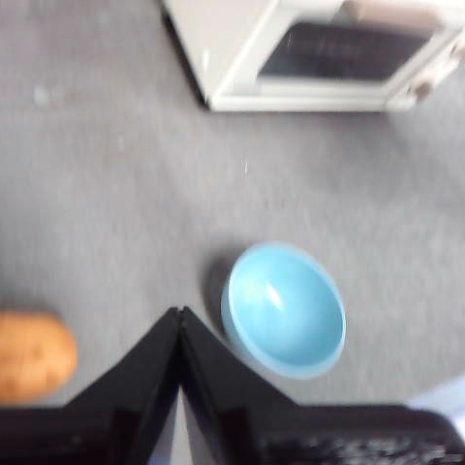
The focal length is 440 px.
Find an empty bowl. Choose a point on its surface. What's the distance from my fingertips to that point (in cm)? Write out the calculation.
Where the fingertips would meet: at (182, 338), depth ≈ 12.3 cm
Empty bowl: at (285, 308), depth ≈ 44.9 cm
Ahead = object depth - fingertip depth = 44.9 - 12.3 = 32.6 cm
Right of the fingertips ≈ 10.8 cm
Down from the fingertips ≈ 4.7 cm
Straight-line distance = √(ahead² + right² + down²) = √(32.6² + 10.8² + 4.7²) = 34.7 cm
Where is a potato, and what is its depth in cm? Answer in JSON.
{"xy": [5, 357], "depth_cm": 29.4}
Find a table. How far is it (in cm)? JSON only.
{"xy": [56, 194], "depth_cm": 42.8}
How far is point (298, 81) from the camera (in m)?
0.54
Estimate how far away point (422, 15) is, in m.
0.47
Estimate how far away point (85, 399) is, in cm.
8.2
